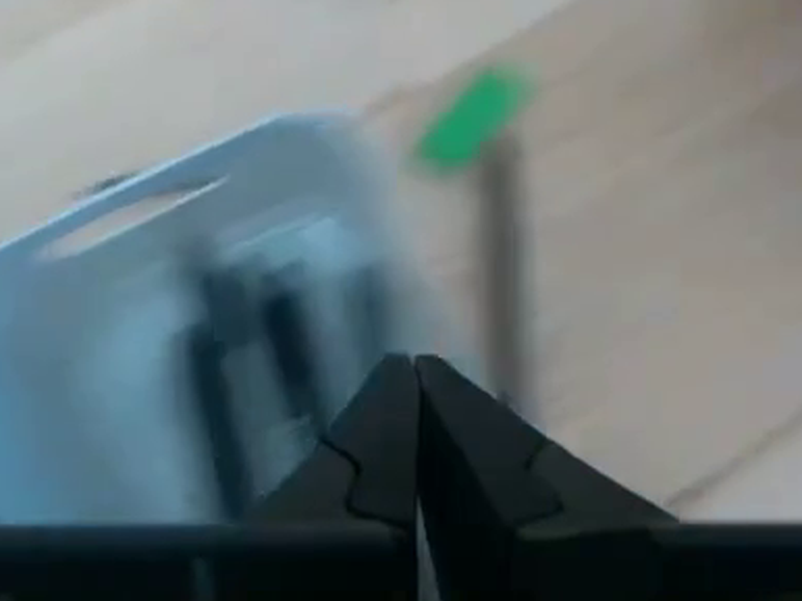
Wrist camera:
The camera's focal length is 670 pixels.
estimated width of the green eraser seen at <468, 123> ... 2.1 centimetres.
the green eraser seen at <468, 123> overall length ... 5.0 centimetres.
